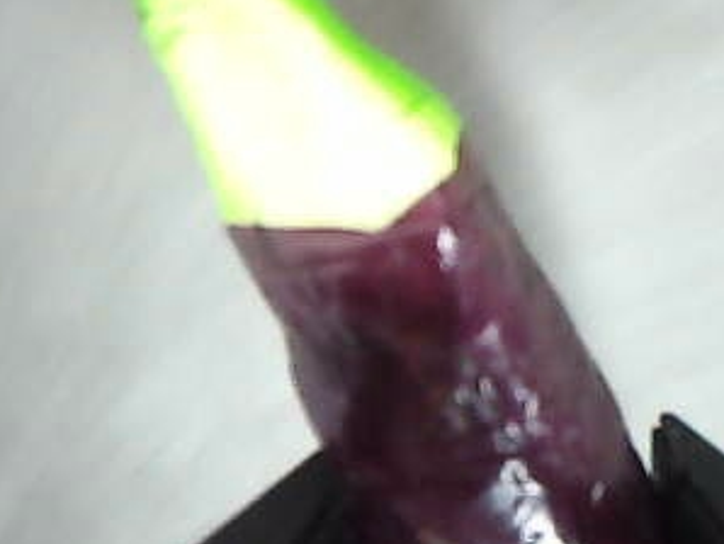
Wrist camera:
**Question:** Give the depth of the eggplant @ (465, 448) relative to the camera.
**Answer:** 9.8 cm

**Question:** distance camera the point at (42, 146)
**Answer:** 22.1 cm

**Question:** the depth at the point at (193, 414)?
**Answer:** 23.8 cm

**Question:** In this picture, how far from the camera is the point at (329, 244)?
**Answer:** 9.2 cm

